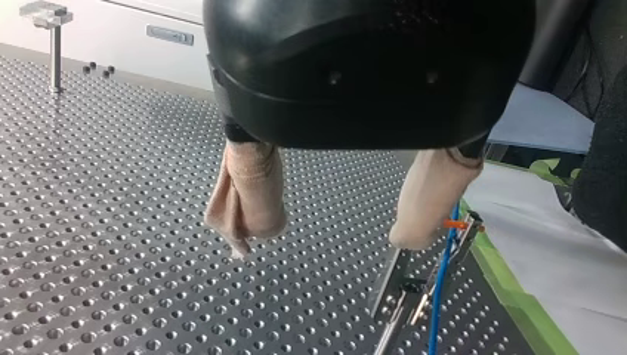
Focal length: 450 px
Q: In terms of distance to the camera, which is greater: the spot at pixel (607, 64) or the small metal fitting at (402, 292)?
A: The spot at pixel (607, 64), I'd say.
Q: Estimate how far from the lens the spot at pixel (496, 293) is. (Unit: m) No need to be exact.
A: Close to 0.46 m.
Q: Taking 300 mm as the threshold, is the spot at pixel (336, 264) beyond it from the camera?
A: Yes
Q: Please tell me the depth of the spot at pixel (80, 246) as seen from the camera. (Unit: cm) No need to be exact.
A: Somewhere near 36 cm.
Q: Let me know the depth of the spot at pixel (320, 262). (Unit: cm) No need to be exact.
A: About 43 cm.
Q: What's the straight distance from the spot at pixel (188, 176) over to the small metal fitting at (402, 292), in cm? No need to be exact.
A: Somewhere around 35 cm.
